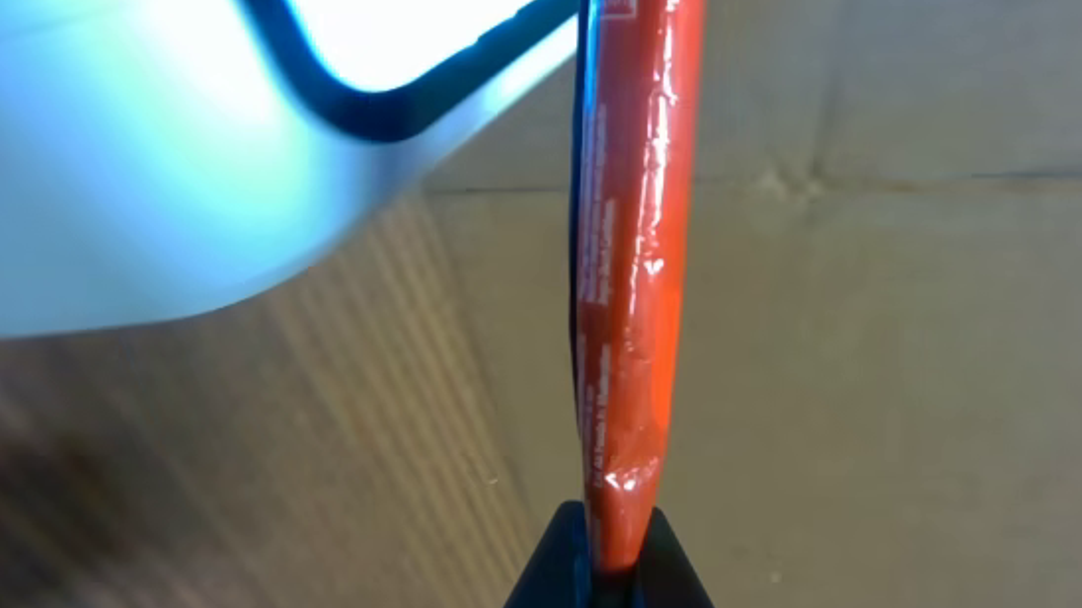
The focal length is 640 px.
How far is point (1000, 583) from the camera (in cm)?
25.6
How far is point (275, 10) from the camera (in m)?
0.065
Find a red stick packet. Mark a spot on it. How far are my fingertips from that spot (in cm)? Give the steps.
Where the fingertips would meet: pixel (617, 538), depth: about 9.5 cm
Red stick packet: pixel (644, 20), depth: about 6.3 cm
Ahead = object depth - fingertip depth = 6.3 - 9.5 = -3.2 cm
Right of the fingertips: about 0.3 cm
Down from the fingertips: about -6.3 cm
Straight-line distance = sqrt(ahead^2 + right^2 + down^2) = sqrt((-3.2)^2 + 0.3^2 + (-6.3)^2) = 7.1 cm
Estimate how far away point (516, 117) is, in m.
0.192
